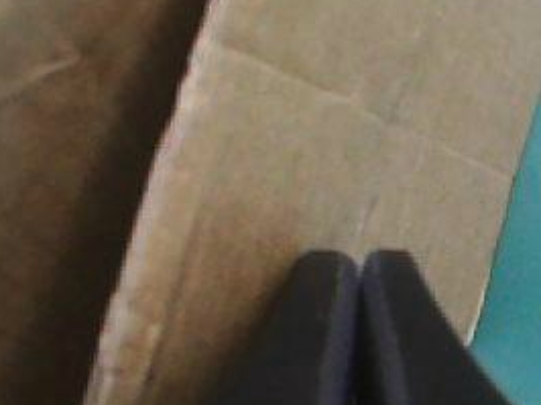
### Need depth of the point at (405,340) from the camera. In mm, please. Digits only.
97

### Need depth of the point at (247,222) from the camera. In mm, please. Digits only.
110

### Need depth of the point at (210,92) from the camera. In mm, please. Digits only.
95

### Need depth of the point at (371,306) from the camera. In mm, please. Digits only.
105

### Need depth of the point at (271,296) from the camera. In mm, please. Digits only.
121

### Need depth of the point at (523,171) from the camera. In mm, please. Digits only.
253

